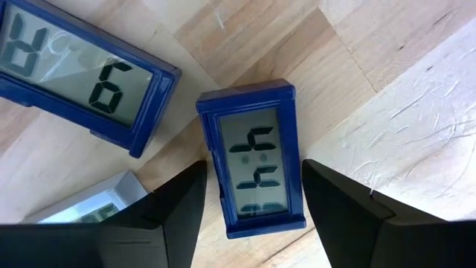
lateral delta fingertips to the small blue clock @ (256, 161)
Report lengths in centimeters.
Answer:
Left: 0.3 cm
need to line the fingers up with the larger blue clock @ (82, 71), which way, left or right?
Answer:
Left
Estimate how far from the lens the small blue clock @ (256, 161) is. Report lengths in centimeters.
Answer:
Approximately 9.7 cm
In the hand cam, gripper up or down to aim squarely at the small blue clock @ (256, 161)?
Answer:
Up
Which direction, up or down in its own view, must the hand go to point right at the larger blue clock @ (82, 71)?
Answer:
Up
Depth reading at the larger blue clock @ (82, 71) (centimeters)?
Answer:
Approximately 8.3 cm
